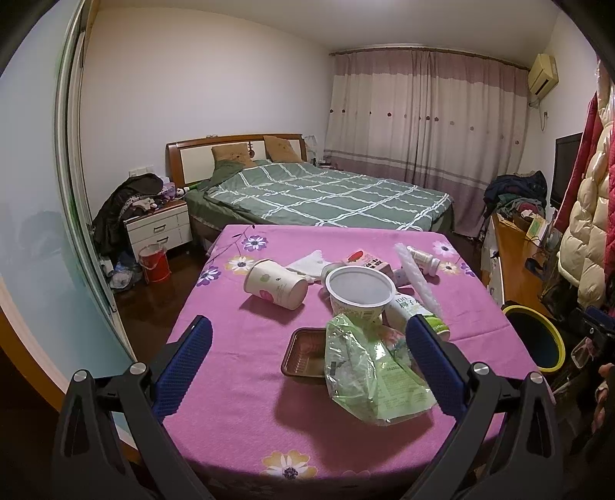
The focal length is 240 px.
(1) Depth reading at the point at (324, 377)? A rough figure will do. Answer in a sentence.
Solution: It's about 22 centimeters away.
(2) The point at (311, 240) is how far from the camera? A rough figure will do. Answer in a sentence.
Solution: I'd estimate 59 centimeters.
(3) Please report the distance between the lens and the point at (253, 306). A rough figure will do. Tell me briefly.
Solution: Approximately 38 centimeters.
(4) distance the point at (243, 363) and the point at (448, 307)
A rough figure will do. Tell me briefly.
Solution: Roughly 37 centimeters.
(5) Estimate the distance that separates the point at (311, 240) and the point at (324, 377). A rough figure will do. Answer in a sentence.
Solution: They're about 40 centimeters apart.
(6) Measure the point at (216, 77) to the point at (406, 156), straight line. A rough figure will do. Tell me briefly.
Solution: Around 262 centimeters.
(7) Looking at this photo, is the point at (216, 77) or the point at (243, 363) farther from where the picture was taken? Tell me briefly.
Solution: Probably the point at (216, 77).
